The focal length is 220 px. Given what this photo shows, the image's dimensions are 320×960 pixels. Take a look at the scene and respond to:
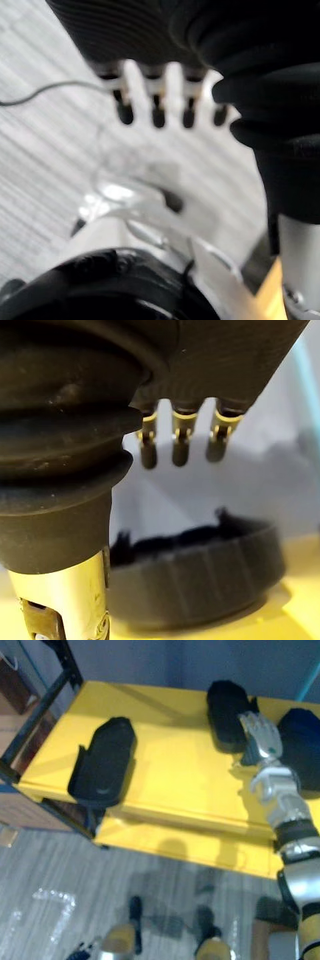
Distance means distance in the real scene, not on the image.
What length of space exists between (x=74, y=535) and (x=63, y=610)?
0.109 feet

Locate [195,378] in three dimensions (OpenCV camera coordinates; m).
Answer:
(0.013, -0.037, 0.084)

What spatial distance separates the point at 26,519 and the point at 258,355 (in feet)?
0.28

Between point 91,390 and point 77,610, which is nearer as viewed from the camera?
point 91,390

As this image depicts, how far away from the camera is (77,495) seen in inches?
2.35

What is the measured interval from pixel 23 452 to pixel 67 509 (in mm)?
21

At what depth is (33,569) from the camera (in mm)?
71

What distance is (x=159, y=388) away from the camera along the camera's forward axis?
8.4 centimetres

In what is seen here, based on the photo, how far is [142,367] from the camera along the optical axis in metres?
0.07

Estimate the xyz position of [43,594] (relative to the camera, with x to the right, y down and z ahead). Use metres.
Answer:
(-0.041, 0.041, 0.076)

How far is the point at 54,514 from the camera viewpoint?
0.208ft

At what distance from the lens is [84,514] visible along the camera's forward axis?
70 mm

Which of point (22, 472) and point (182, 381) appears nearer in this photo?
point (22, 472)

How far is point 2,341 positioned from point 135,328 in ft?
0.09

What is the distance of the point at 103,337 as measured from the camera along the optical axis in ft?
0.17

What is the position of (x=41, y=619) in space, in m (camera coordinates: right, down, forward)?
(-0.044, 0.052, 0.080)

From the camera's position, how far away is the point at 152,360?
6.3cm

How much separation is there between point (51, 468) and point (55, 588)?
0.153ft

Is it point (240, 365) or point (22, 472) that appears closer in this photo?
point (22, 472)

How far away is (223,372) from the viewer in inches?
3.22
